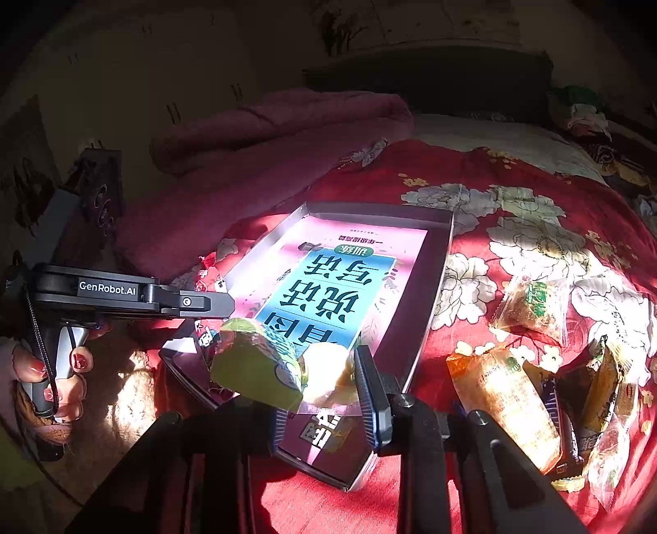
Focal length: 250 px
Q1. Compared with the point at (379, 379), is the pink blanket at (262, 136) farther from the camera? Yes or no?
A1. yes

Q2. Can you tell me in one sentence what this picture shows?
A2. Two hand-held grippers reach over a bed with a red floral cover, where a shallow box holds a book with Chinese writing and several wrapped snack packets lie to the right.

Q3. Pick the farther one: the point at (359, 79) or the point at (210, 325).
A3. I'd go with the point at (359, 79).

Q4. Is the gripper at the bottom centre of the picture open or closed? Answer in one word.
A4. Open

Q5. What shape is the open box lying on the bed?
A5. The open box is rectangular.

Q6. What's the depth of the red floral quilt at (512, 197) in this frame? (Unit: millimeters)
A6. Its depth is about 315 mm.

Q7. Along the viewing direction, how far away is the point at (349, 155)? (Unit: millimeters)
A7. The depth is 565 mm.

